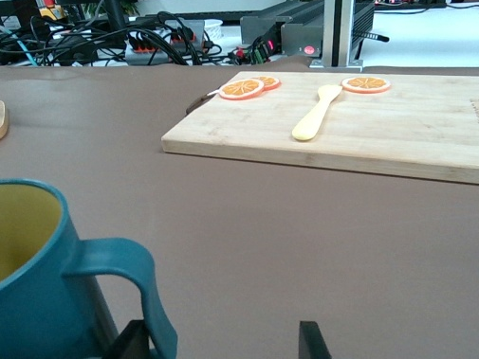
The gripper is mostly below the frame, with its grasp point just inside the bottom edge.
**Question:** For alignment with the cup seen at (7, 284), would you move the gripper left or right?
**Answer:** left

